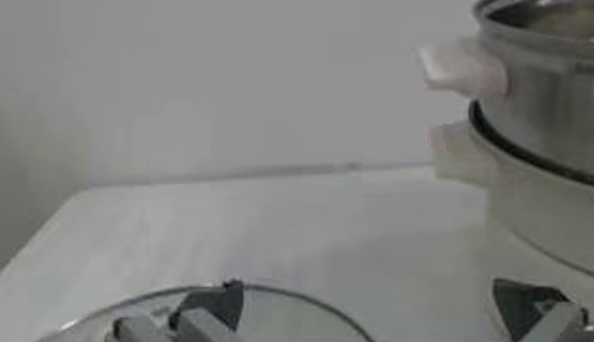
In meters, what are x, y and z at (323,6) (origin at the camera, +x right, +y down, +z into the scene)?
(0.030, -0.177, 0.671)

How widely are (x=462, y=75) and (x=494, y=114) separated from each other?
0.114ft

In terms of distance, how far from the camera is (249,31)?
68.7 centimetres

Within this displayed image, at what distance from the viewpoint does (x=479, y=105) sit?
40.8cm

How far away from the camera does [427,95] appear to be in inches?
27.60

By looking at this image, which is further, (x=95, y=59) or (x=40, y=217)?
(x=40, y=217)

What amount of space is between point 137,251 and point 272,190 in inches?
6.52

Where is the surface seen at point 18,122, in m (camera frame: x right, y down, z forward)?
(-0.323, -0.057, 0.745)

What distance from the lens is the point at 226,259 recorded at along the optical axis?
57.9 cm

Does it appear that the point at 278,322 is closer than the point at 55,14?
Yes

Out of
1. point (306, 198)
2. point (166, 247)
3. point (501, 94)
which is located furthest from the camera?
point (306, 198)

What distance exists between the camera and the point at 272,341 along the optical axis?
1.501ft

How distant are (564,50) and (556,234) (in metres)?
0.103

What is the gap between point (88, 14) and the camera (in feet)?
2.264

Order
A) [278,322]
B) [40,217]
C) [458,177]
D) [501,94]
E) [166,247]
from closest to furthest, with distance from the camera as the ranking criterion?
[501,94] < [458,177] < [278,322] < [166,247] < [40,217]

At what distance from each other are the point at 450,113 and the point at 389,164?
9.3 cm

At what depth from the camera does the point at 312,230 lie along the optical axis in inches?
24.12

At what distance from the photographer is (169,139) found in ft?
2.437

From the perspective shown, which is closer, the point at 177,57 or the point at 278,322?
the point at 278,322

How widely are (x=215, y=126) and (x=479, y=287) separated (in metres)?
0.366

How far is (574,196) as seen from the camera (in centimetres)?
32.1

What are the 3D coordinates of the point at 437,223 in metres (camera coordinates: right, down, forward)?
(0.137, 0.050, 0.603)

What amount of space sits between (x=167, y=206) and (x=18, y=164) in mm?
210
